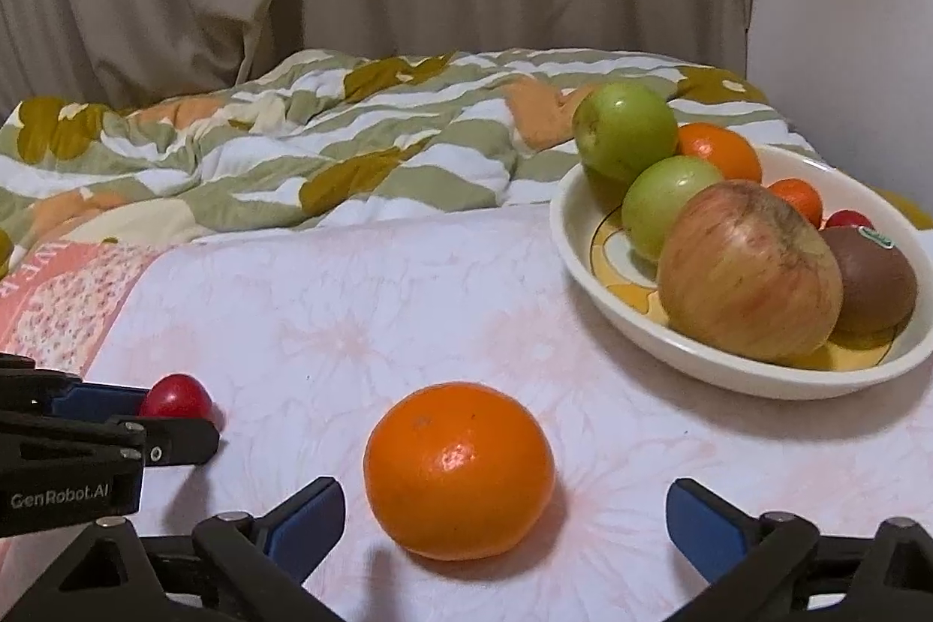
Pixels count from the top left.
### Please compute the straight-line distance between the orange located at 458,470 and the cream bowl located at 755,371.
103 millimetres

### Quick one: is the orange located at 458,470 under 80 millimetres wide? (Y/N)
Y

